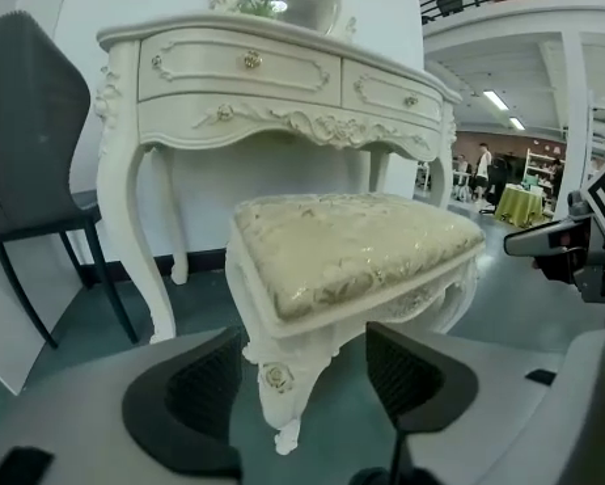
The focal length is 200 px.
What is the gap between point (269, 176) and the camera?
77.0 centimetres

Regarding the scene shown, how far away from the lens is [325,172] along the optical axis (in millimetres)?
869

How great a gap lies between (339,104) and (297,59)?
130 millimetres

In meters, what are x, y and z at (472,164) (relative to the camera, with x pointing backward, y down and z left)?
(-4.311, -2.122, -4.749)

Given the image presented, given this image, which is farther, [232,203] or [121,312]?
[232,203]

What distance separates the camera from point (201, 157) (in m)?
0.626

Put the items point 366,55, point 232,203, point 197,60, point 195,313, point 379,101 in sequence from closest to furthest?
point 197,60 < point 366,55 < point 379,101 < point 195,313 < point 232,203

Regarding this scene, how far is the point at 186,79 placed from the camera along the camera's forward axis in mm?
231

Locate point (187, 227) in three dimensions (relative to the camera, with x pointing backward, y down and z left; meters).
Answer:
(-0.717, -0.057, 0.454)

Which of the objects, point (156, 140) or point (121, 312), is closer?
point (156, 140)

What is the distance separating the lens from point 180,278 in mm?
722

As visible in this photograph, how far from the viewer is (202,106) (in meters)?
0.264

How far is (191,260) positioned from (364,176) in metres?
0.918

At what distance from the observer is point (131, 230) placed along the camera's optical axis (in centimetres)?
29.9

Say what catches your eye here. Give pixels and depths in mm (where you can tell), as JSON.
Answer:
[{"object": "white dressing table", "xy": [271, 71], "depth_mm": 289}, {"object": "stool", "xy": [350, 248]}, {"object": "grey chair", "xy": [8, 150]}]

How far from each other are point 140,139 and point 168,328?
43.4 centimetres

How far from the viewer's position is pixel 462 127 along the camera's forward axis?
4369mm

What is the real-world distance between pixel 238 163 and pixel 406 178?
96.0cm
